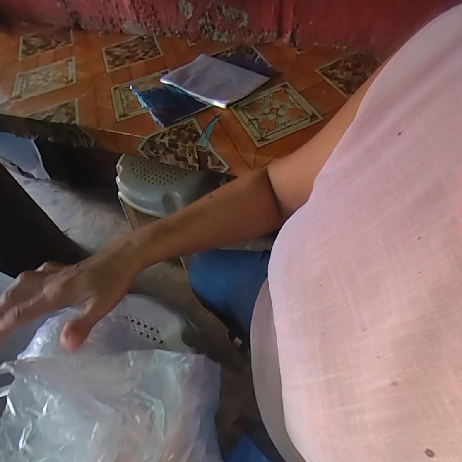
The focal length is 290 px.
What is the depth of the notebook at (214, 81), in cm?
62.8
